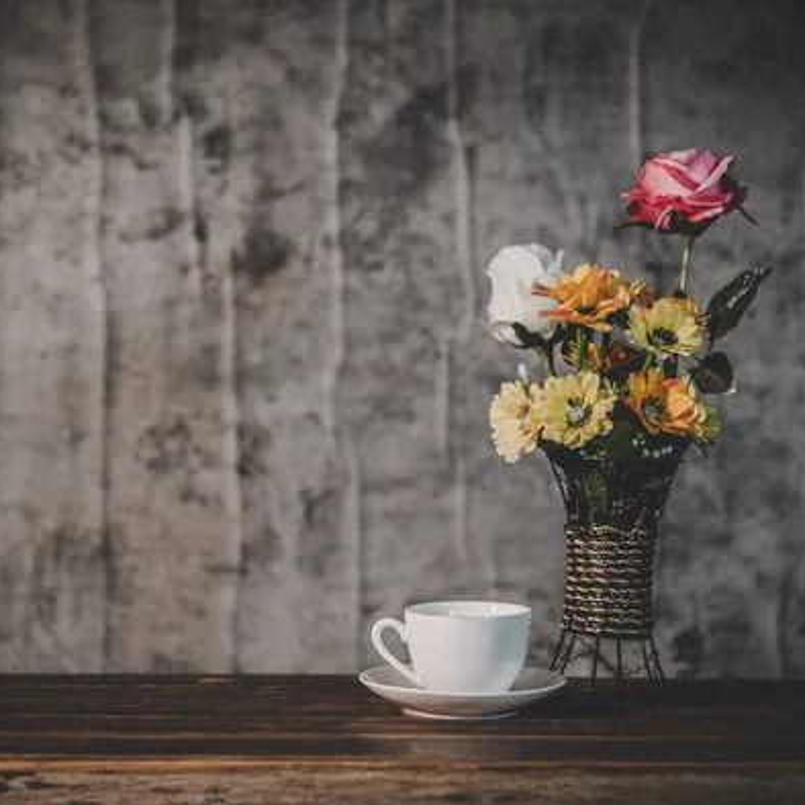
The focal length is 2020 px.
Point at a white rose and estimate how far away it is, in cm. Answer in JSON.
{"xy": [519, 291], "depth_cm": 146.4}
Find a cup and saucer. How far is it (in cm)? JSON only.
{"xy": [460, 660], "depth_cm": 139.5}
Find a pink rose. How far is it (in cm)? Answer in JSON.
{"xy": [685, 193], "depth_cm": 143.1}
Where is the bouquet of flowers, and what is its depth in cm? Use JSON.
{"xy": [618, 391], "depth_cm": 144.5}
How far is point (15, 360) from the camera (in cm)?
178.8
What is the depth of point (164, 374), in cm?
178.5
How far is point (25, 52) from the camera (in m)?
1.80
